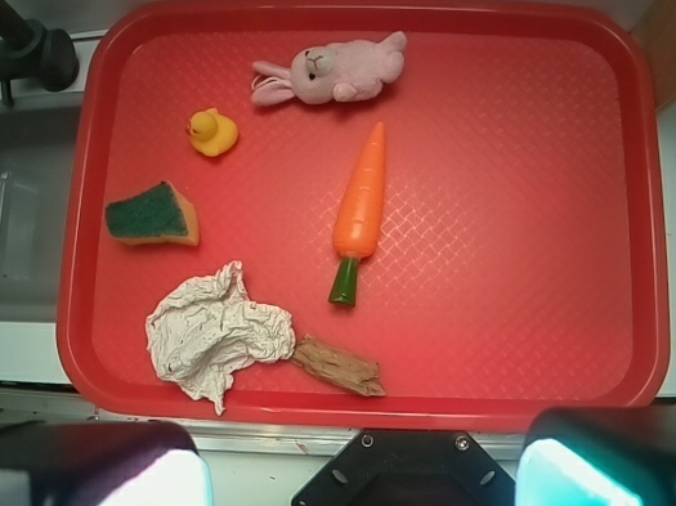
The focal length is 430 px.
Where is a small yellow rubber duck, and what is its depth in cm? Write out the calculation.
Location: (214, 134)
Edge pixels: (193, 115), (228, 149)
Size in pixels = √((228 - 193)² + (149 - 115)²) = 49 px
Real size ≈ 3.1 cm
Distance from the camera = focal length × real size / size in pixels = 430 × 3.1 / 49 = 27.2 cm
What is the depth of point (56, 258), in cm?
31.0
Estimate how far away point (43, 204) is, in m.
0.31
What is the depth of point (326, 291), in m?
0.29
